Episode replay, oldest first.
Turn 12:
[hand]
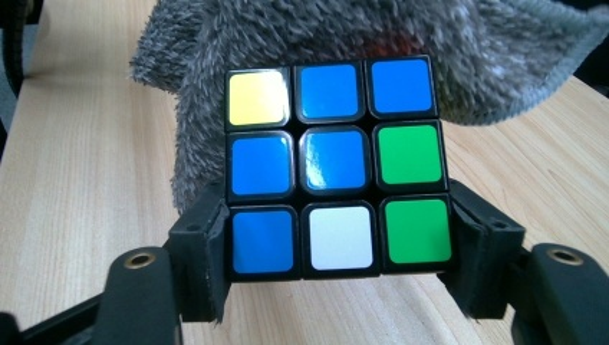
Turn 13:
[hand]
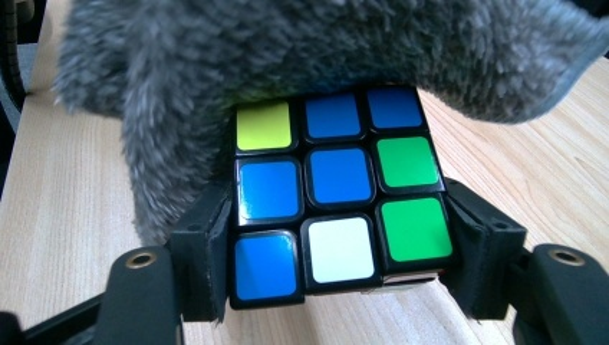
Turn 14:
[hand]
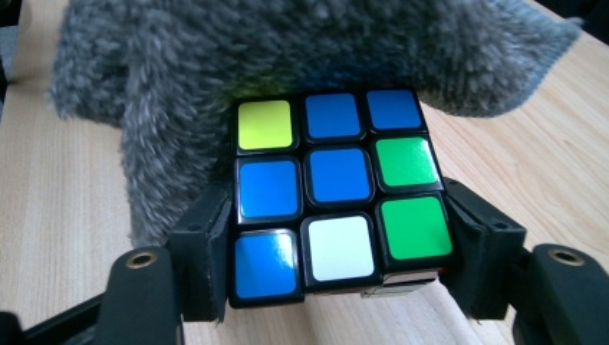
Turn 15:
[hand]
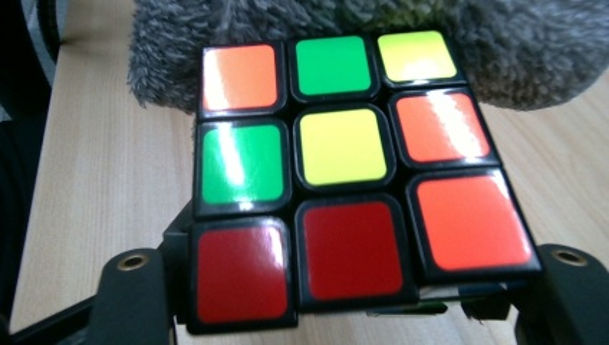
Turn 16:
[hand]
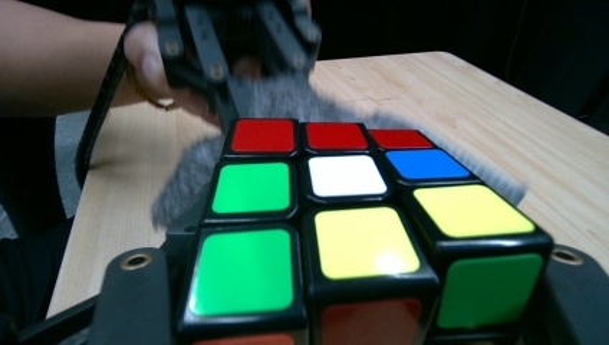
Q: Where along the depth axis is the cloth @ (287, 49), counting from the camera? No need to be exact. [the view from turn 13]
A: 9 cm
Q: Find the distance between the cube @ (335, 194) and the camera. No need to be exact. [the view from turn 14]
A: 8 cm
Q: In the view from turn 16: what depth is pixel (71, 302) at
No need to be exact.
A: 20 cm
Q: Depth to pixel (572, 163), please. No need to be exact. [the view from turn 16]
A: 35 cm
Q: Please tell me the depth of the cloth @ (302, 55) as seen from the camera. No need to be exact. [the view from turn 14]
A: 9 cm
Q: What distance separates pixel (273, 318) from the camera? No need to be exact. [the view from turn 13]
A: 17 cm
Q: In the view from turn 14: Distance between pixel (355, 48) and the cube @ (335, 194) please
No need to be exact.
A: 5 cm
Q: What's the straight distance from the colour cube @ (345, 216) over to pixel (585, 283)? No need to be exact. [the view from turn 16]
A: 5 cm
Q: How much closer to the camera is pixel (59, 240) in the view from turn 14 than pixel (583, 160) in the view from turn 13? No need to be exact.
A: 8 cm
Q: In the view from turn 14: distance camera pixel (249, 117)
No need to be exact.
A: 9 cm
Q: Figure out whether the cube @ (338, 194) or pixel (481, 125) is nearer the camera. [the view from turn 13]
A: The cube @ (338, 194)
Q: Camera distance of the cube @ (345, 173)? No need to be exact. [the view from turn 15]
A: 7 cm
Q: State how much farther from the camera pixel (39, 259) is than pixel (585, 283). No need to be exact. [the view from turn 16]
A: 23 cm
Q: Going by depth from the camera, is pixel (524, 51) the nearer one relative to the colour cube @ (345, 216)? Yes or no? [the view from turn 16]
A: No
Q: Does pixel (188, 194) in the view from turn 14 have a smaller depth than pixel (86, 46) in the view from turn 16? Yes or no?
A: Yes
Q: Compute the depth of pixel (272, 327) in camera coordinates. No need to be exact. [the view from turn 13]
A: 16 cm
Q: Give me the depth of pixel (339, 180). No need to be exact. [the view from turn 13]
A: 8 cm
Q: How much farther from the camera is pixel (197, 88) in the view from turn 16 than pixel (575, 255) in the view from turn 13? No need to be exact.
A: 8 cm
